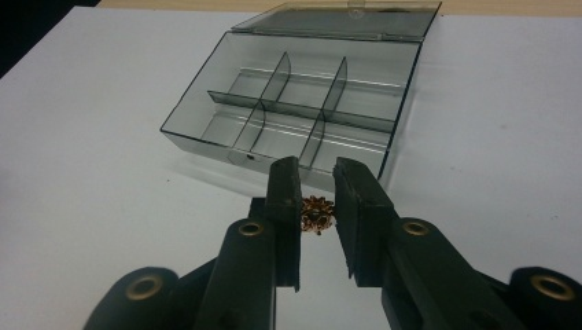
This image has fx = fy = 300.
What distance separates the surface at (x=357, y=215) from the camera?
Answer:
The depth is 0.076 m.
Give me the range from the camera to the surface at (x=393, y=189).
Answer:
Roughly 0.217 m.
What's the camera's distance to the surface at (x=531, y=286)?
Answer:
Roughly 0.055 m from the viewpoint.
